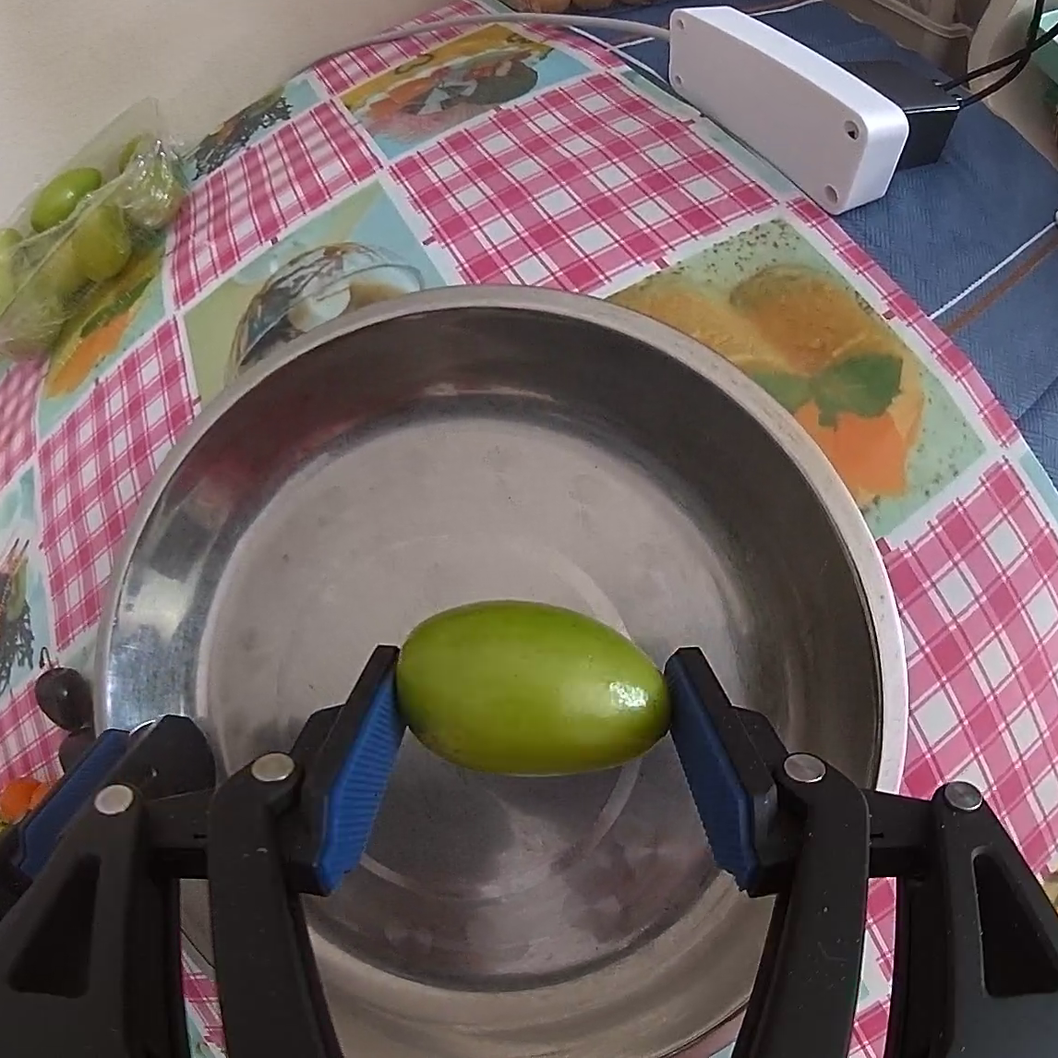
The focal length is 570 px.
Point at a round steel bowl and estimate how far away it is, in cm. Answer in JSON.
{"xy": [451, 447], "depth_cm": 17.4}
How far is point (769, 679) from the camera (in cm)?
13.4
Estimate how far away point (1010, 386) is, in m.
0.144
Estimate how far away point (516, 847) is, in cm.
13.8
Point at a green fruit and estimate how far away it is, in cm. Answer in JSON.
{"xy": [508, 685], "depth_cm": 9.9}
